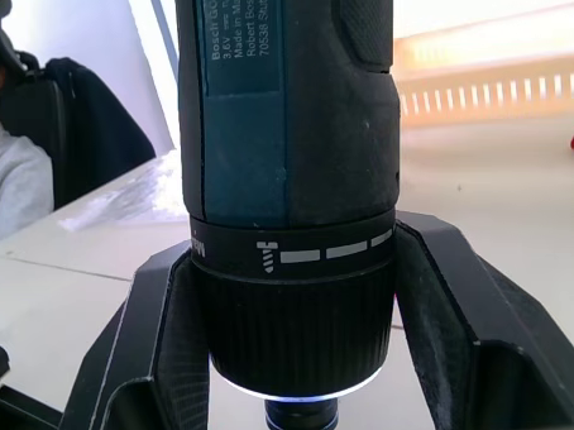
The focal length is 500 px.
**Question:** Compare the depth of the spot at pixel (362, 104) and the seated person at pixel (15, 184); which is closer to the camera?
**Answer:** the spot at pixel (362, 104)

**Question:** So which is further, the spot at pixel (476, 416) or the spot at pixel (91, 229)?
**Answer:** the spot at pixel (91, 229)

**Question:** At what distance from the camera does the spot at pixel (320, 319) appear (cm)?
**Answer:** 8.0 cm

**Question:** Depth reading at the spot at pixel (22, 154) (cm)?
**Answer:** 85.8 cm

**Question:** Could you estimate how far the spot at pixel (417, 339) is from the camera (cm)?
**Answer:** 8.3 cm

**Question:** distance from the spot at pixel (445, 249) to the seated person at pixel (15, 184) (cm)?
**Answer:** 89.8 cm

